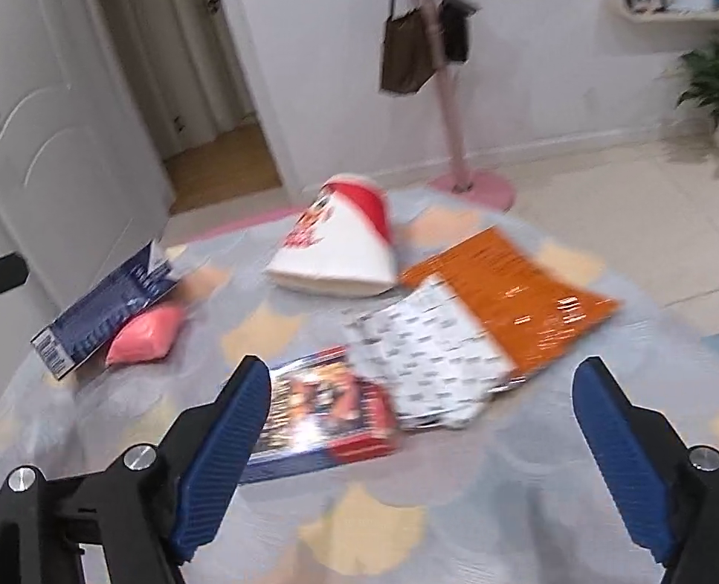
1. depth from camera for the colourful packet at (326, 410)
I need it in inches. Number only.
8.4
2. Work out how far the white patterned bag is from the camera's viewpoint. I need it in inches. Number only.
9.1
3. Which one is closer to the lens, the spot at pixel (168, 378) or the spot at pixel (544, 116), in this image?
spot at pixel (168, 378)
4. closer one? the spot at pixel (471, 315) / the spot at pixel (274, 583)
spot at pixel (274, 583)
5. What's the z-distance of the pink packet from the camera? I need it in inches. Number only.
11.6
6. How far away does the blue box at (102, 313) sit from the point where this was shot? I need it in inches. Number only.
11.6
